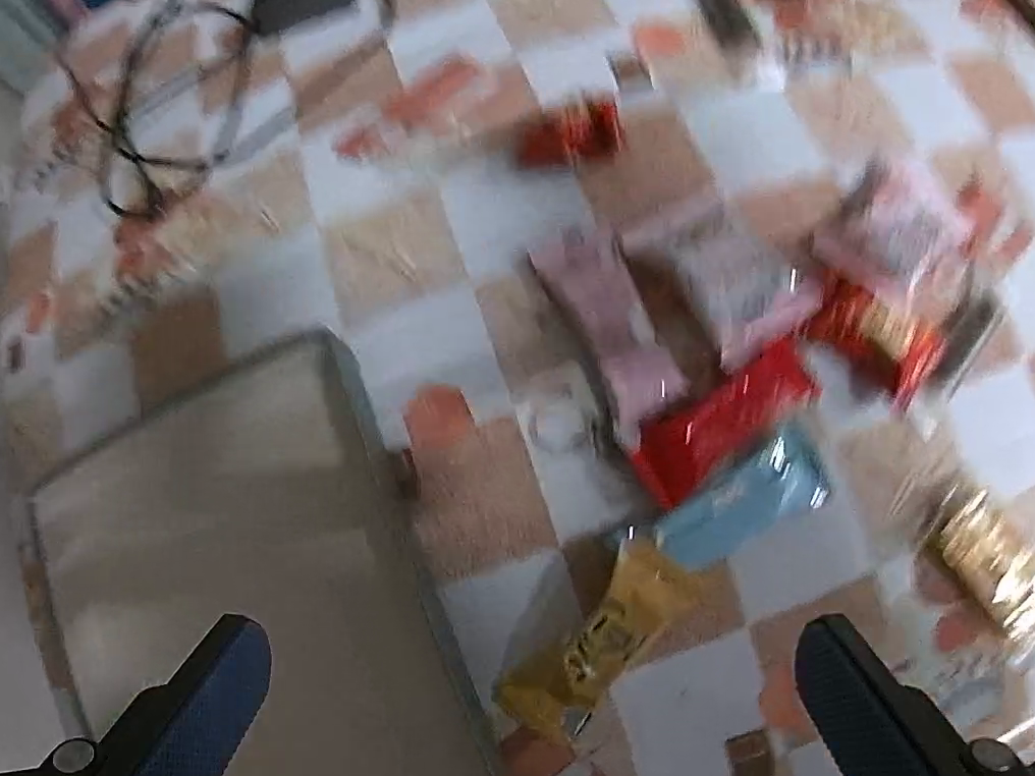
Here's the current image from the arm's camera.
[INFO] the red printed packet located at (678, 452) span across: 2.8 centimetres
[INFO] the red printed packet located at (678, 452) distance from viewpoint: 25.1 centimetres
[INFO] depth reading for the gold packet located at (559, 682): 25.5 centimetres
